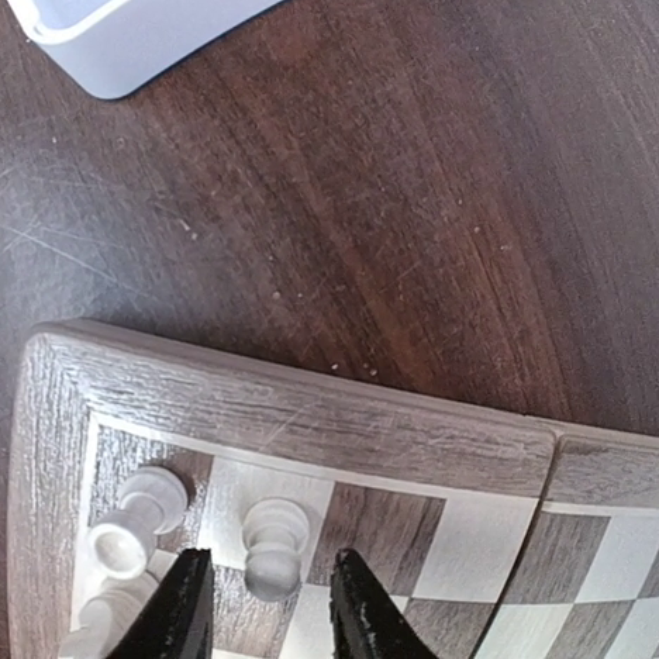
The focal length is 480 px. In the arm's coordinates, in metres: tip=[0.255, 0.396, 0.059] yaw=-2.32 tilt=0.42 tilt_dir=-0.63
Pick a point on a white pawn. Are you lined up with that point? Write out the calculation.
White pawn: at (276, 525)
Going straight down, the gripper lands at: (268, 573)
Offset right in the image ≈ 0.002 m
Offset up in the image ≈ 0.006 m
Image right, in the arm's axes = (cos(yaw), sin(yaw)) = (cos(-2.32), sin(-2.32)) = (-0.681, -0.732)
Image up, in the arm's axes = (-sin(yaw), cos(yaw)) = (0.732, -0.681)
Move = offset right · image right + offset up · image up = 0.002 · (-0.681, -0.732) + 0.006 · (0.732, -0.681) = (0.003, -0.006) m
Goal = tip + move = (0.255, 0.396) + (0.003, -0.006) = (0.258, 0.390) m
Length of the move = √(0.003² + (-0.006)²) = 0.007 m
Lined up (within 0.02 m)? 0.007 < 0.02, so yes
